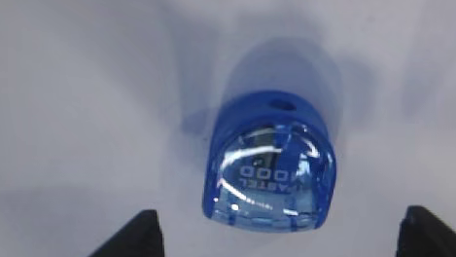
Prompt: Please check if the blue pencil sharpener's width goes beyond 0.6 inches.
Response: yes

